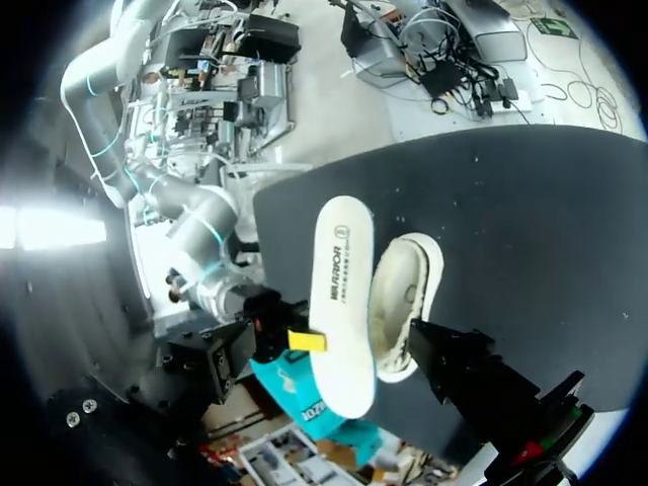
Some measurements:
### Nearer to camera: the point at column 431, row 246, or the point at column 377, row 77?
The point at column 431, row 246

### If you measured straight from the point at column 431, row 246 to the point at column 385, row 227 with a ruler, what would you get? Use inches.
About 3.5 inches

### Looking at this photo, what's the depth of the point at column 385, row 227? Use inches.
About 12.7 inches

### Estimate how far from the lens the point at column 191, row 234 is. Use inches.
About 12.1 inches

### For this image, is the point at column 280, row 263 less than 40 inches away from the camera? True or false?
True

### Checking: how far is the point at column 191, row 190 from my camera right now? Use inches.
About 13.7 inches

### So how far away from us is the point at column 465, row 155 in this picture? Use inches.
About 8.0 inches

